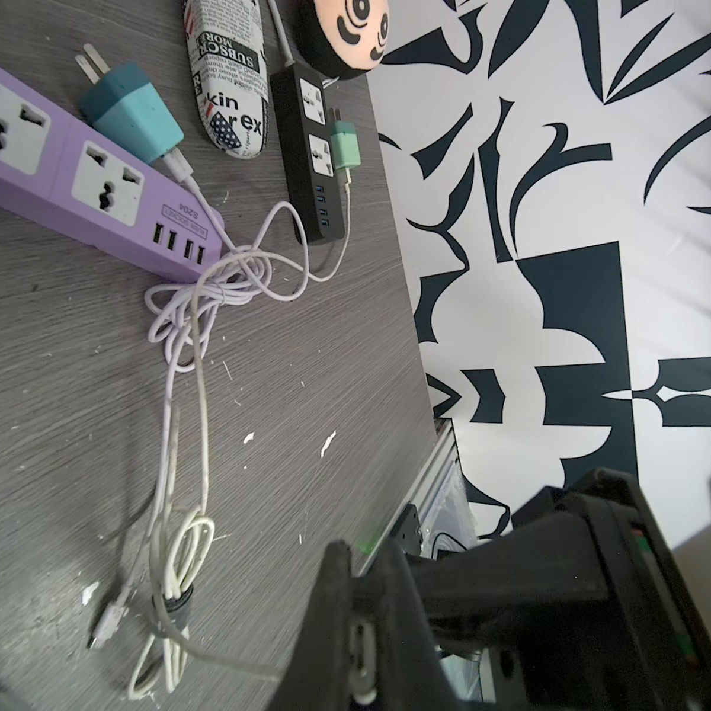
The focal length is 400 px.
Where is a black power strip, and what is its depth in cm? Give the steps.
Position in the image: (295, 85)
Opposite edges: (283, 157), (330, 149)
Size in the image = sqrt((330 - 283)^2 + (157 - 149)^2) = 48 px
Real size: about 5.0 cm
Distance = focal length * real size / size in the image = 400 * 5.0 / 48 = 41.7 cm
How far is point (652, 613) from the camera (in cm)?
9.8
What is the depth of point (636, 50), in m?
0.49
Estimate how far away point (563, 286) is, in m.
0.60
